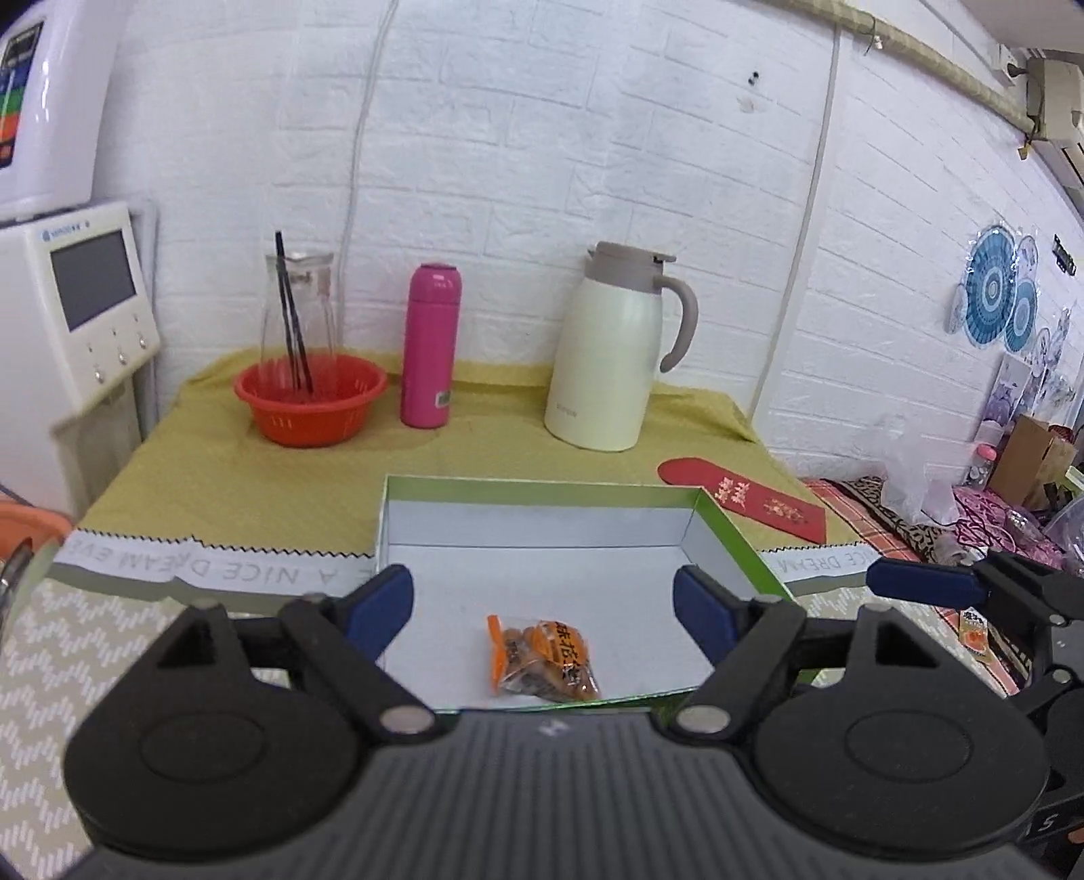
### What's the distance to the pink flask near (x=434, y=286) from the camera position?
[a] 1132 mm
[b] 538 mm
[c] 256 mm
b

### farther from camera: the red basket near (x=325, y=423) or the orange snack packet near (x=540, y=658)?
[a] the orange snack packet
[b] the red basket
b

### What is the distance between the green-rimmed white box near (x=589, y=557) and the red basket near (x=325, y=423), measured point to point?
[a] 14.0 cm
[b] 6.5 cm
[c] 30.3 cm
c

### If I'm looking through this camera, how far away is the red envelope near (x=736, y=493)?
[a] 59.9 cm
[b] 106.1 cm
a

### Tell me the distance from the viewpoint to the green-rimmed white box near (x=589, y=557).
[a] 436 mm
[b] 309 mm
a

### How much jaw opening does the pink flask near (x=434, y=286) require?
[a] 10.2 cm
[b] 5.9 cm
b

